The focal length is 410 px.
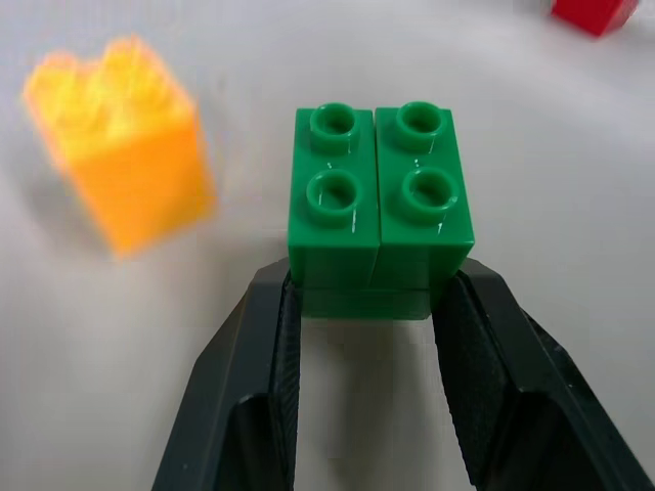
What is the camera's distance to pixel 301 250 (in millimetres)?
75

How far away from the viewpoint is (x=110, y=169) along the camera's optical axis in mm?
96

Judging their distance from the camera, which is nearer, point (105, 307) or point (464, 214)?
point (464, 214)

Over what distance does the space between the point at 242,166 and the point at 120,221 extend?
0.156 ft

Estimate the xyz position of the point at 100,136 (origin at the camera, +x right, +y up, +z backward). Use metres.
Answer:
(-0.052, 0.025, -0.092)

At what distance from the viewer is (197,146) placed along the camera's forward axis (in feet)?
0.338

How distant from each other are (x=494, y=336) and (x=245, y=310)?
1.73 inches

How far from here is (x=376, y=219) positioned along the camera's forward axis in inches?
3.02

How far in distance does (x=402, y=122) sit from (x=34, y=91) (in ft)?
0.288

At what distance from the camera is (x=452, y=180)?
7.6cm

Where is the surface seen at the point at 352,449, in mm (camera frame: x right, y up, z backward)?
(5, -45, -89)

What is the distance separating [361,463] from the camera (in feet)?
0.288

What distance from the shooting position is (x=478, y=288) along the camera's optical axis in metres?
0.078

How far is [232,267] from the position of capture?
0.385 feet

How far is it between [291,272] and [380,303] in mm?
24

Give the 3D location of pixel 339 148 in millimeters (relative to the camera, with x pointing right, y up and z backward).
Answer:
(2, 20, -83)

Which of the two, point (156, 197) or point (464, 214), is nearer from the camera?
point (464, 214)

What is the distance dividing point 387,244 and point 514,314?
0.083 ft

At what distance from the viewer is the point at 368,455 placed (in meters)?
0.089

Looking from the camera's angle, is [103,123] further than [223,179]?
No

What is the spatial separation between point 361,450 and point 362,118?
7.5 cm
